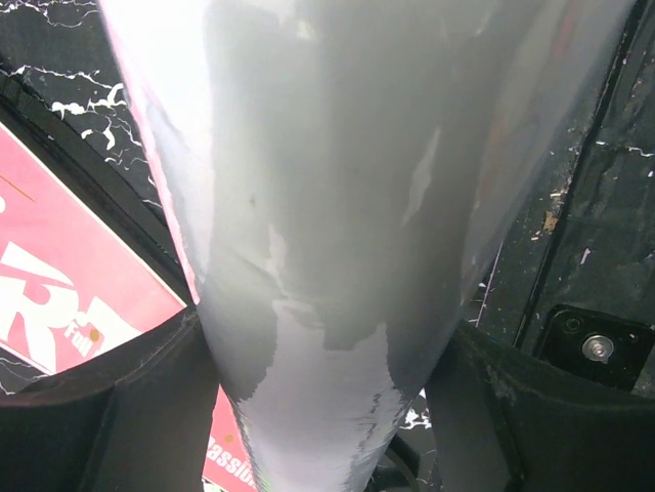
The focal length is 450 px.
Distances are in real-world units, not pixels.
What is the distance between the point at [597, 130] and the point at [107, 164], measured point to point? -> I'd say 352 mm.
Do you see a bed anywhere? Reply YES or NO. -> NO
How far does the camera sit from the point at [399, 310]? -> I'd say 69 mm.
